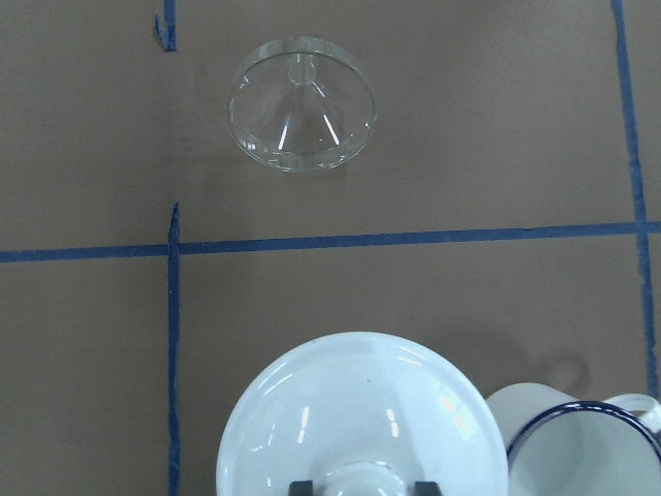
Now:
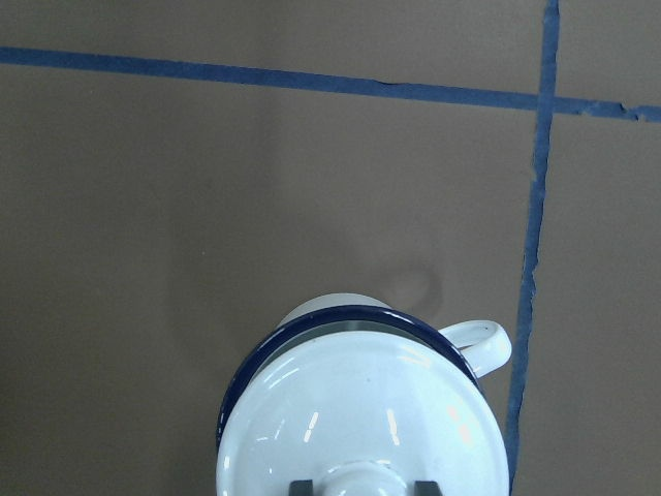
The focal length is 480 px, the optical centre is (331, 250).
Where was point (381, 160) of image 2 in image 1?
[531, 283]
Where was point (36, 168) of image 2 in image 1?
[289, 321]
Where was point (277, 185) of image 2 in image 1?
[460, 310]
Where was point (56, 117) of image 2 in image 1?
[299, 282]
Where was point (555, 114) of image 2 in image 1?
[649, 234]
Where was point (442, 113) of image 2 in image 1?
[569, 244]
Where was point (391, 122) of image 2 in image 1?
[535, 255]
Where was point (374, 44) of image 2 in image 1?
[514, 203]
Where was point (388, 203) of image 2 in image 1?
[541, 313]
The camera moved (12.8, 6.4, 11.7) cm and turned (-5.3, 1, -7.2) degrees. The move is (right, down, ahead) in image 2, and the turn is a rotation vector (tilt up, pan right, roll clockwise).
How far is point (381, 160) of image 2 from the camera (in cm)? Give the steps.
In image 1: (531, 283)
Lens distortion: small
Corrected for the turn = (531, 283) rotated by (5.3, -1, 7.2) degrees = (518, 263)
Disparity in x = 518 − 381 = 137 px
Pixels from centre = 518 − 331 = 187 px
Depth = (focal length × move right − pixels from centre × move ahead) ÷ disparity = (480 × 12.8 − 187 × 11.7) ÷ 137 = (6144 − 2187.9) ÷ 137 = 3956.1 ÷ 137 = 28.9 cm
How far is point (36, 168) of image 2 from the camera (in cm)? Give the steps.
In image 1: (289, 321)
Lens distortion: small
Corrected for the turn = (289, 321) rotated by (5.3, -1, 7.2) degrees = (275, 270)
Disparity in x = 275 − 36 = 239 px
Pixels from centre = 275 − 331 = -56 px
Depth = (focal length × move right − pixels from centre × move ahead) ÷ disparity = (480 × 12.8 − (-56) × 11.7) ÷ 239 = (6144 − (-655.2)) ÷ 239 = 6799.2 ÷ 239 = 28.4 cm
